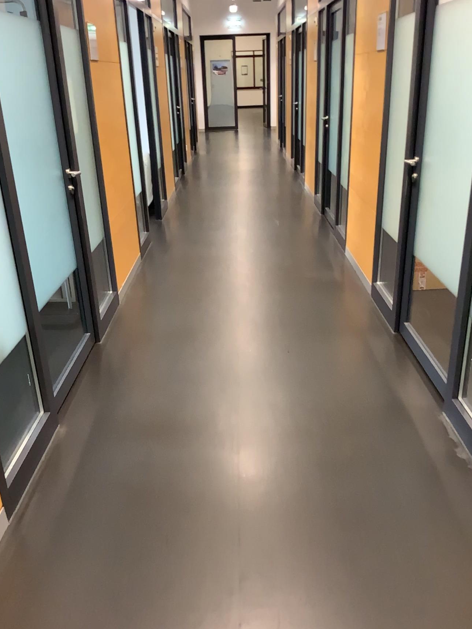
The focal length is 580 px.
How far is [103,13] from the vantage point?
3.69m

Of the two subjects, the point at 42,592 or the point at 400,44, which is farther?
the point at 400,44

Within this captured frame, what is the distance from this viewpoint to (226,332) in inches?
143

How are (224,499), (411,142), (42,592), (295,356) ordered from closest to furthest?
(42,592) < (224,499) < (295,356) < (411,142)

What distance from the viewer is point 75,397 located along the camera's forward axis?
295 centimetres

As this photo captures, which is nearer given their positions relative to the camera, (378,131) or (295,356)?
(295,356)

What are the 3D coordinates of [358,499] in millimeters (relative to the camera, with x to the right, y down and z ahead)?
(458, 691, 2166)

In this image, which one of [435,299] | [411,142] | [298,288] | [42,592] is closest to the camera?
[42,592]

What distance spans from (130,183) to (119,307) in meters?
1.22

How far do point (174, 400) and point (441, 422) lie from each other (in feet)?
4.13

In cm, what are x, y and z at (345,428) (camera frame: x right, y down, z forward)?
(49, 51, 261)

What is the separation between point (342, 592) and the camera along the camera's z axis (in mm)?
1770

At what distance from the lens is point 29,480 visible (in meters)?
2.28

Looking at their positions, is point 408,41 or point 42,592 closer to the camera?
point 42,592

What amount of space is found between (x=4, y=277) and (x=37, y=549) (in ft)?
3.27

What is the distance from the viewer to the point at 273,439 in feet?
8.37

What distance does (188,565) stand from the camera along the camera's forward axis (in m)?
1.90

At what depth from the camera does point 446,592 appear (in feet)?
5.76

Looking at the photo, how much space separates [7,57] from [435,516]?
2.34m

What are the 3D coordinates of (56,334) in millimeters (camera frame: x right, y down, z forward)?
(-1002, 114, 3266)

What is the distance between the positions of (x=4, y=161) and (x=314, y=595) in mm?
1870

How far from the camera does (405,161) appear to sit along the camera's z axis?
3.58 meters

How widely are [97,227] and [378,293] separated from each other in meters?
1.92
